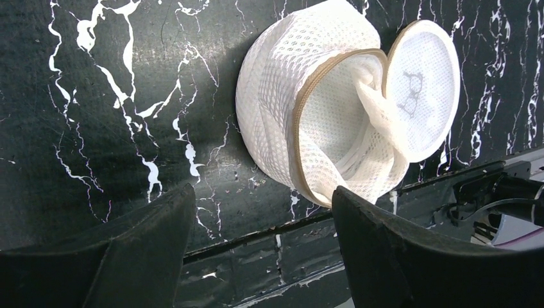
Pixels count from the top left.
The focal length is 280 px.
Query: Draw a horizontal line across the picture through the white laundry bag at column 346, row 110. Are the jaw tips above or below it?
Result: below
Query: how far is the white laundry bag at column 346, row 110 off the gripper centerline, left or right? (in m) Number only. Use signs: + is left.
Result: -0.087
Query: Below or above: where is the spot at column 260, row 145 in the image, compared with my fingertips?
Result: above
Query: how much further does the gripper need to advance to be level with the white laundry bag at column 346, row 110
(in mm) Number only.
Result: 144
